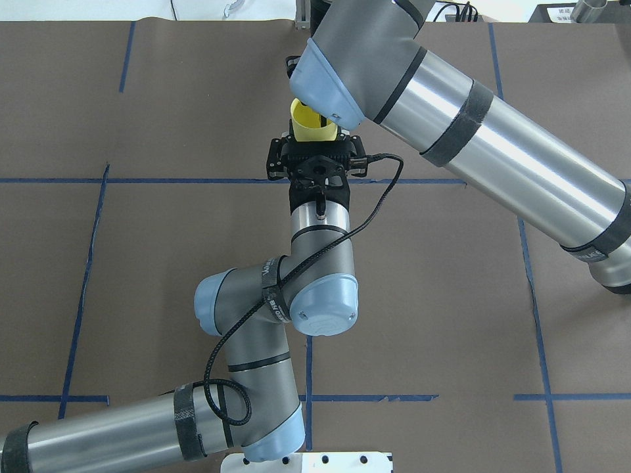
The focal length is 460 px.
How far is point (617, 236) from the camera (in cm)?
39.7
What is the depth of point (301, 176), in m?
0.53
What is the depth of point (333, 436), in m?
0.74
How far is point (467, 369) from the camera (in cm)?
77.5
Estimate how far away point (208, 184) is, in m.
0.89
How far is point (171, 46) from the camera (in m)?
1.01
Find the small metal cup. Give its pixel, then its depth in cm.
(585, 11), 107.7 cm
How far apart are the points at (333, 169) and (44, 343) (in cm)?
60.9
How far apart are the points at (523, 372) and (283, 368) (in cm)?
46.3
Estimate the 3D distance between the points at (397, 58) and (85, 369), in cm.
70.5
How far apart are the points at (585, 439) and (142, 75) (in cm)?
107.2
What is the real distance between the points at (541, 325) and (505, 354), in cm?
8.2
